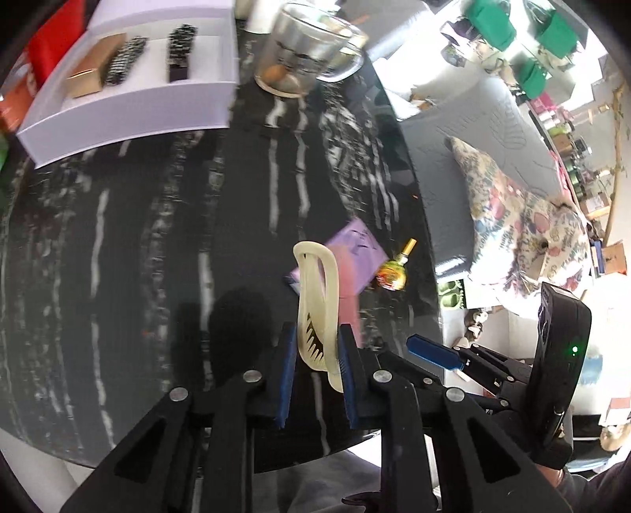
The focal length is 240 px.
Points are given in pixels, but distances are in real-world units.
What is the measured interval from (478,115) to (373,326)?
0.505 metres

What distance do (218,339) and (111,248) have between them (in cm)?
11.2

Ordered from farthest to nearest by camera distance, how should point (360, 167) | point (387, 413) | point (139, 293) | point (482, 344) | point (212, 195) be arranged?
point (482, 344) > point (360, 167) > point (212, 195) > point (139, 293) > point (387, 413)

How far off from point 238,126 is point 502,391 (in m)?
0.336

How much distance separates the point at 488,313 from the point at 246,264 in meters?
1.904

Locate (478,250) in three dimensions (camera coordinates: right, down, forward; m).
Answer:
(0.267, -0.027, 0.328)

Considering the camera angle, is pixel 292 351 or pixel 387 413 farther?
pixel 292 351

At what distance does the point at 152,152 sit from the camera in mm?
164

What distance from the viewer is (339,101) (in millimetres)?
281

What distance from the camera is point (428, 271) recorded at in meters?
0.281

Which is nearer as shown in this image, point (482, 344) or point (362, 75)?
point (362, 75)

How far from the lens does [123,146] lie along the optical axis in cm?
15.1

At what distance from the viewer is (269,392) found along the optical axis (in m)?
0.073

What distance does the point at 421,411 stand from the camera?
0.209ft

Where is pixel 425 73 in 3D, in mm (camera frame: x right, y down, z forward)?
(955, -1666, 1418)

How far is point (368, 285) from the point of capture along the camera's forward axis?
0.233 metres

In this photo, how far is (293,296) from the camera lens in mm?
198

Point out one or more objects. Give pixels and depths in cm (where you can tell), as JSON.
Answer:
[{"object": "glass mug", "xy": [304, 63]}, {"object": "black marble table", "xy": [158, 245], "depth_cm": 15.7}, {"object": "open lilac box", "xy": [130, 91]}]
